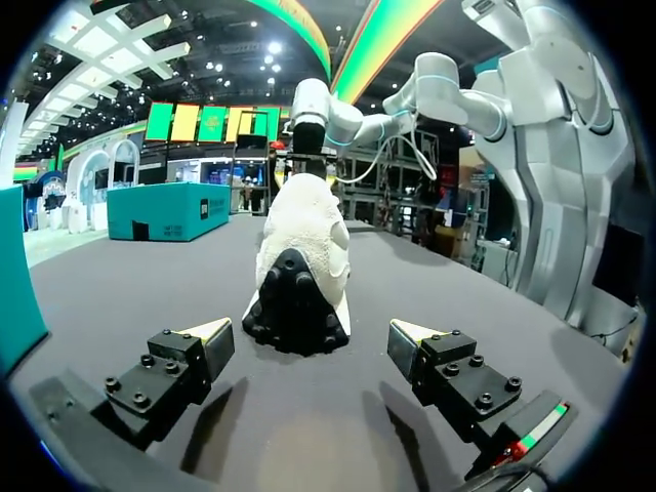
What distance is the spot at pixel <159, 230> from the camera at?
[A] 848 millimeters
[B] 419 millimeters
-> B
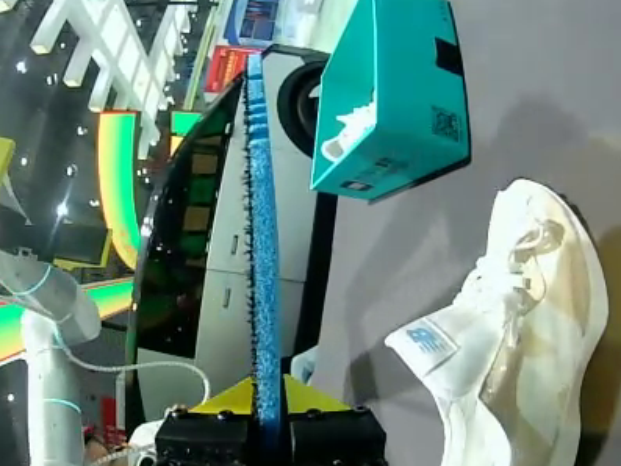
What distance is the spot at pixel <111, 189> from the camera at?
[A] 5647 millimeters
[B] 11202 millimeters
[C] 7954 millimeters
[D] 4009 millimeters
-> A
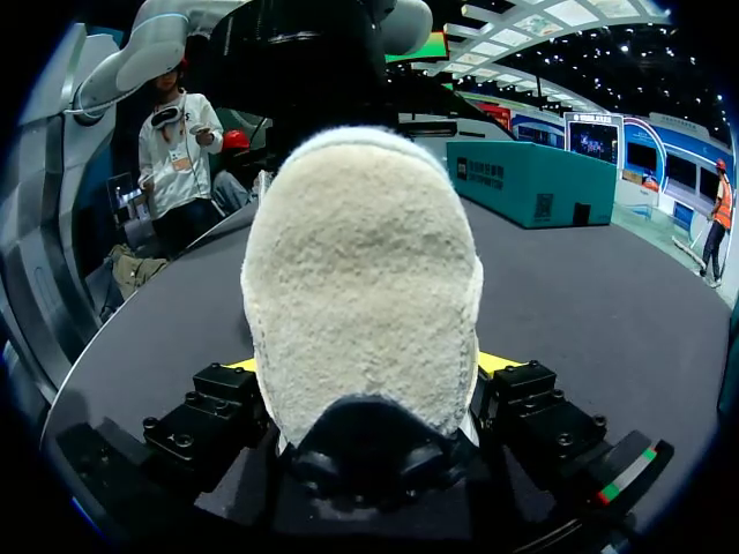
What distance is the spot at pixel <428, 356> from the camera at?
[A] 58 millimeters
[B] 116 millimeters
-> A
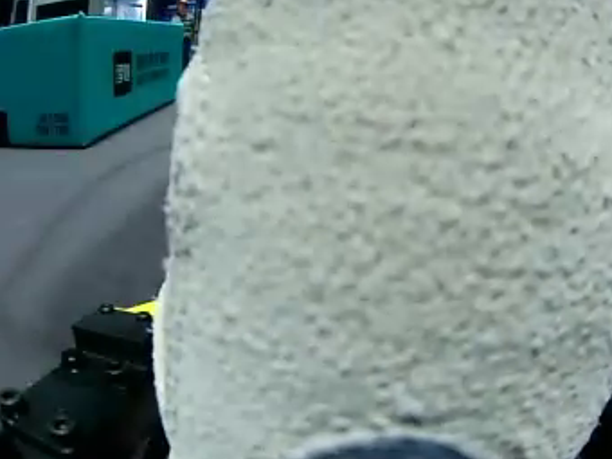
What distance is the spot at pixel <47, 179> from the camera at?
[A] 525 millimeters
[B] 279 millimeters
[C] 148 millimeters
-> B
